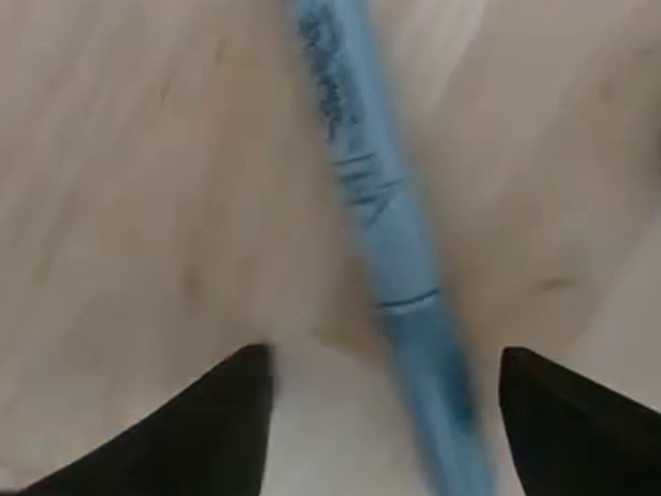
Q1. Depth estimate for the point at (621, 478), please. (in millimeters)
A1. About 69 mm.

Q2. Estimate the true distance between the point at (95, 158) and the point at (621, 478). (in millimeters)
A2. ~86 mm

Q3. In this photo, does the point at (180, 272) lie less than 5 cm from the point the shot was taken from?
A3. no

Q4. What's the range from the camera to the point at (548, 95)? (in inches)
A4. The point at (548, 95) sits about 4.1 in away.

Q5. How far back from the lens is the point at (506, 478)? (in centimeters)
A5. 12.0 cm.

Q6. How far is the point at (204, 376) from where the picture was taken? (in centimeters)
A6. Looks like 8.9 cm.

